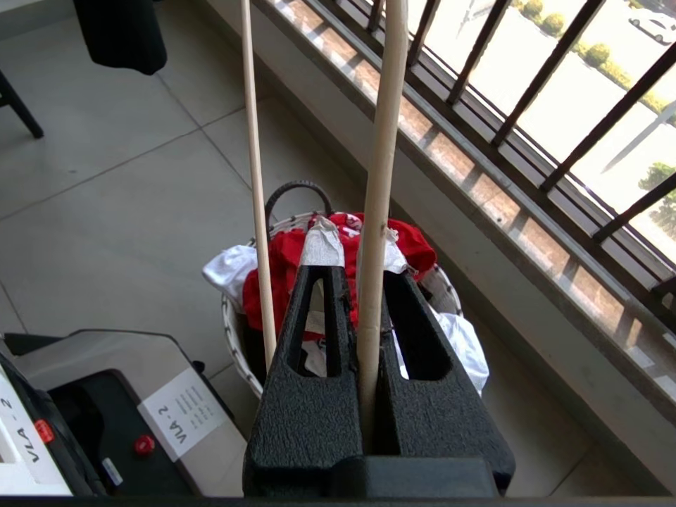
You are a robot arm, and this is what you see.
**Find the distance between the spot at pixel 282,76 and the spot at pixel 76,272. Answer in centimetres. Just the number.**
71.0

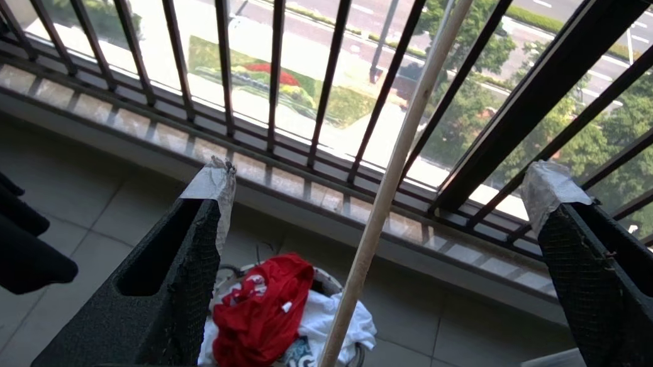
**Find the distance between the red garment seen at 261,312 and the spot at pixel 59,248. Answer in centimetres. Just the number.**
81.9

